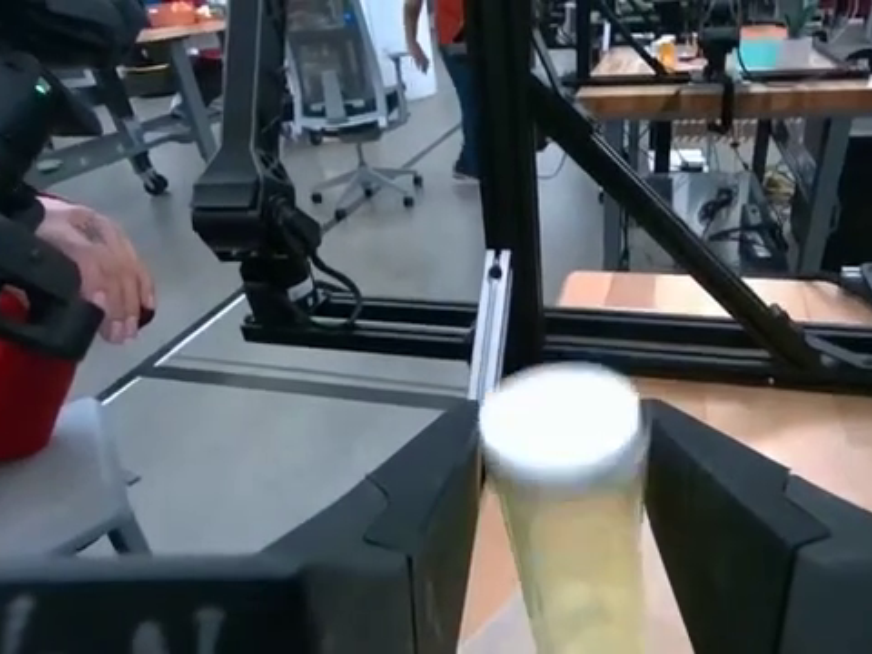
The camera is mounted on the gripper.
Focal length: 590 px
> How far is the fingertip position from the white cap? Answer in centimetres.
1.7 centimetres.
